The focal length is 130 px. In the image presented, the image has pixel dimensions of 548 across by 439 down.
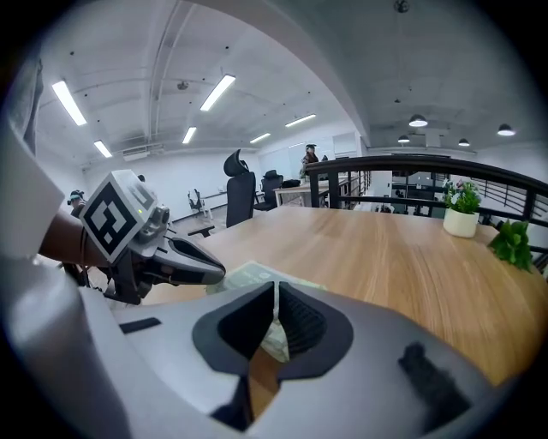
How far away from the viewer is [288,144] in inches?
203.65

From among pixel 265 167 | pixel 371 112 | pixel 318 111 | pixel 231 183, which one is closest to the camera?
pixel 231 183

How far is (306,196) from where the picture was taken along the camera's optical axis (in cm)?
280.8

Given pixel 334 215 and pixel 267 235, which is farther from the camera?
pixel 334 215

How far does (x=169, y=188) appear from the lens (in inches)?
159.50

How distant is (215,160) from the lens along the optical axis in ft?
16.806

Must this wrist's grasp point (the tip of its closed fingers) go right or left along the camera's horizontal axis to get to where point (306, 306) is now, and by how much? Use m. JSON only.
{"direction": "right", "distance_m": 0.025}

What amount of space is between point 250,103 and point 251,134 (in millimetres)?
2208

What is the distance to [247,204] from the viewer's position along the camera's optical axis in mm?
814

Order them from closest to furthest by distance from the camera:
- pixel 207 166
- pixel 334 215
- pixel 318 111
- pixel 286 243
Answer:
pixel 286 243, pixel 334 215, pixel 318 111, pixel 207 166

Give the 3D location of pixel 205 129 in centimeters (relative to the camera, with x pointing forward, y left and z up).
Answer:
(410.9, 280.6, 356.3)

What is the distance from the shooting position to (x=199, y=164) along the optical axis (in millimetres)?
4726

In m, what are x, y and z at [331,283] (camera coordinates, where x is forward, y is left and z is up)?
(0.216, -0.102, -0.119)

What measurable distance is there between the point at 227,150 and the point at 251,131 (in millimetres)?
1413

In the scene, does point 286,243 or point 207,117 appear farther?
point 207,117

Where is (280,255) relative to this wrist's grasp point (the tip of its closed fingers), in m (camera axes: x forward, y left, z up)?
(0.220, -0.016, -0.042)

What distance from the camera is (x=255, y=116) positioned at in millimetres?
4099

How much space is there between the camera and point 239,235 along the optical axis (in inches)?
19.46

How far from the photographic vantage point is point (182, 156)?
4201mm

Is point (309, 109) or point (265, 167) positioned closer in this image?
point (309, 109)

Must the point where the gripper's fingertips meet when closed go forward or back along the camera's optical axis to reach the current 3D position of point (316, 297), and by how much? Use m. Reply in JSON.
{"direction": "back", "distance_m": 0.031}

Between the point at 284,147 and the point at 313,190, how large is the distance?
17.485ft

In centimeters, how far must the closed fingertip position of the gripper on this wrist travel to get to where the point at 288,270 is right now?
17.6

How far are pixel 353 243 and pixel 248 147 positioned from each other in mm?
6855

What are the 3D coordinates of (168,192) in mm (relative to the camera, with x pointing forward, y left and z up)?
(4025, 4153, 1024)

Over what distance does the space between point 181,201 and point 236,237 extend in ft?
17.741

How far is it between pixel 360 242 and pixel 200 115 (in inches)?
209.12
